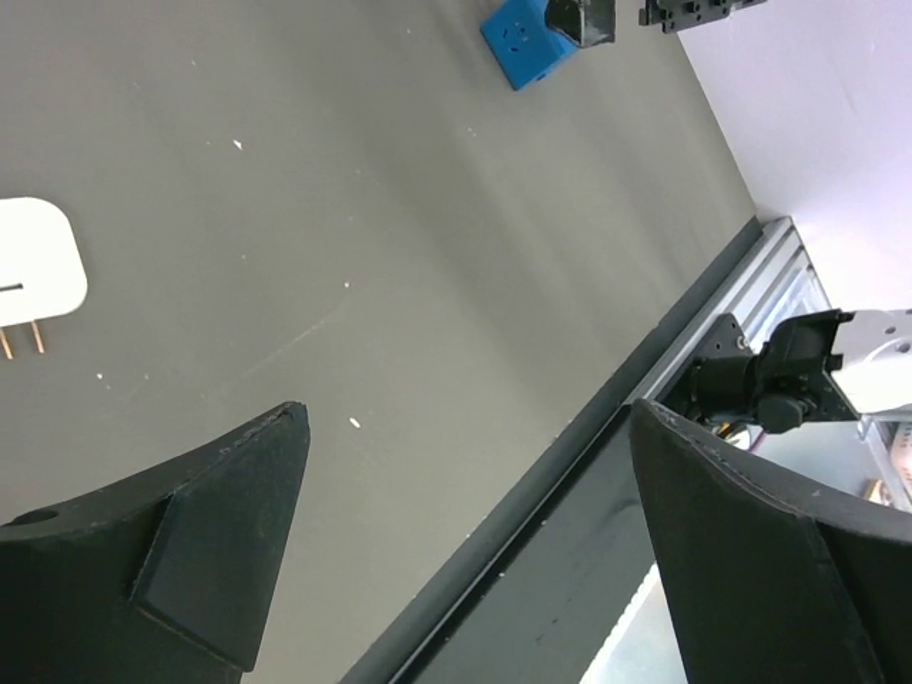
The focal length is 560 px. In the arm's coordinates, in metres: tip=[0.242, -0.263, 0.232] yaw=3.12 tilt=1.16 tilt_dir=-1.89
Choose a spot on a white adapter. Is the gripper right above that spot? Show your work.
White adapter: at (32, 278)
Where the gripper would land: (268, 436)
Gap right in the image ≈ -0.120 m
Gap up in the image ≈ 0.070 m
Image right, in the arm's axes = (cos(yaw), sin(yaw)) = (cos(3.12), sin(3.12)) = (-1.000, 0.022)
Image up, in the arm's axes = (-sin(yaw), cos(yaw)) = (-0.022, -1.000)
Move = gap right × image right + gap up × image up = -0.120 × (-1.000, 0.022) + 0.070 × (-0.022, -1.000) = (0.118, -0.073) m
Target = tip + move = (0.242, -0.263) + (0.118, -0.073) = (0.360, -0.336) m
Distance to move = √(0.118² + (-0.073)²) = 0.139 m
Lined up (within 0.02 m)? 0.139 ≥ 0.02, so no
